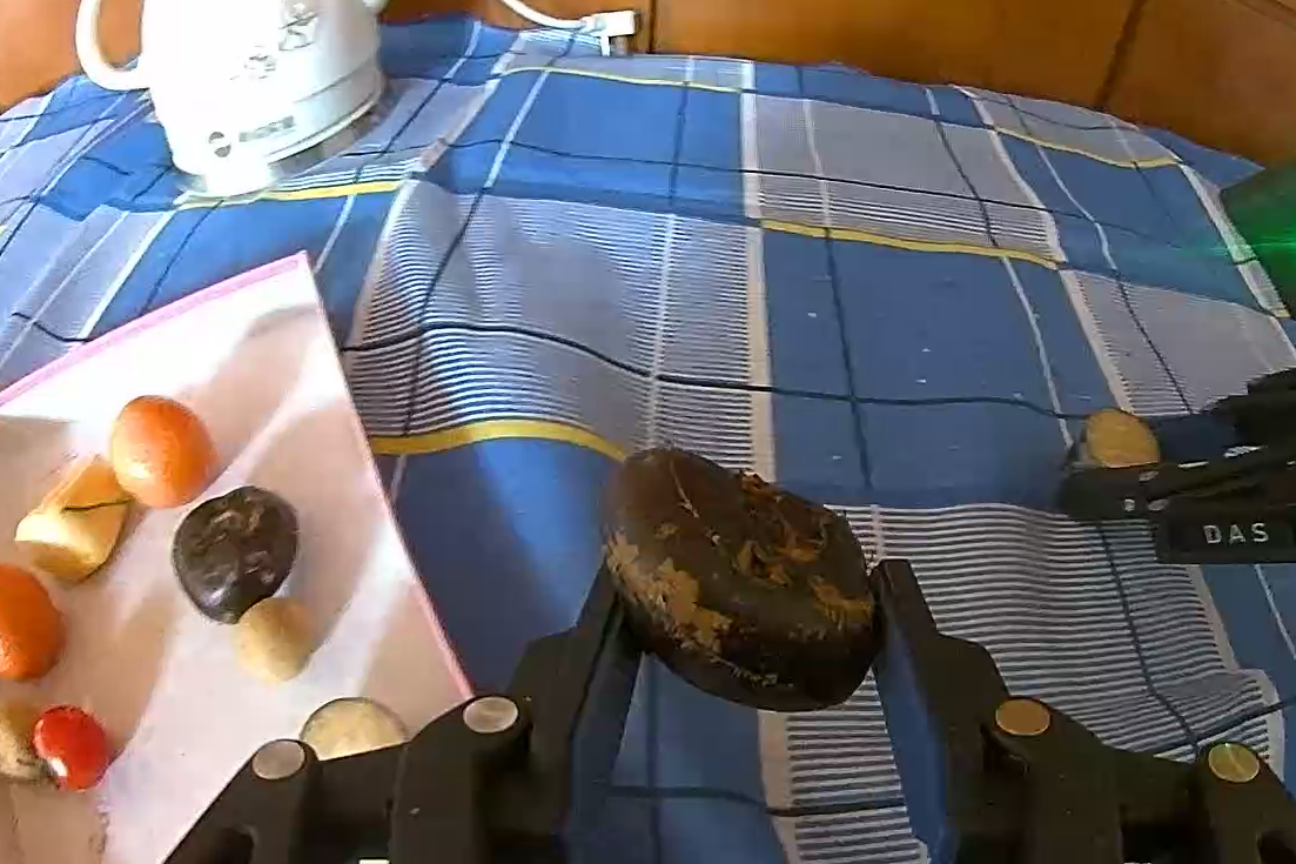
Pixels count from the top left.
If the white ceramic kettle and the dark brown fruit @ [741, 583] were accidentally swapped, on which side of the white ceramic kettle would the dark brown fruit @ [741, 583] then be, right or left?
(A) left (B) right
A
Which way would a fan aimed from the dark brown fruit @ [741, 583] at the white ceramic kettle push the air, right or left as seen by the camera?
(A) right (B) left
B
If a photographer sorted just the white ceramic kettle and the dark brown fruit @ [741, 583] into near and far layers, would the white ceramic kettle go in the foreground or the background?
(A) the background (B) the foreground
A
